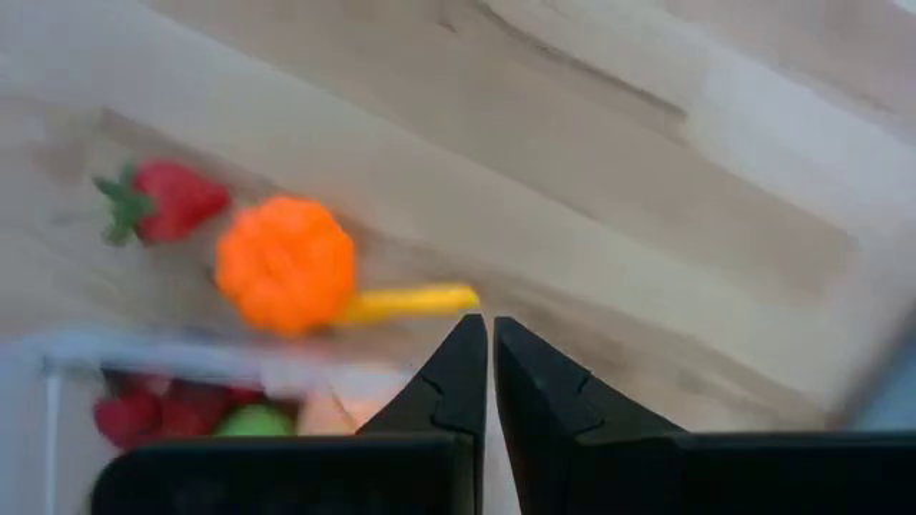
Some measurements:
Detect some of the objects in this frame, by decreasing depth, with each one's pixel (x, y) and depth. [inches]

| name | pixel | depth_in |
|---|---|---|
| clear plastic container | [55, 452] | 8.6 |
| yellow stick | [369, 306] | 7.9 |
| red strawberry | [188, 408] | 7.2 |
| green fruit | [252, 419] | 7.2 |
| red fruit | [179, 418] | 7.2 |
| red fruit | [120, 419] | 7.0 |
| red strawberry | [155, 200] | 6.9 |
| orange toy pumpkin | [286, 263] | 6.7 |

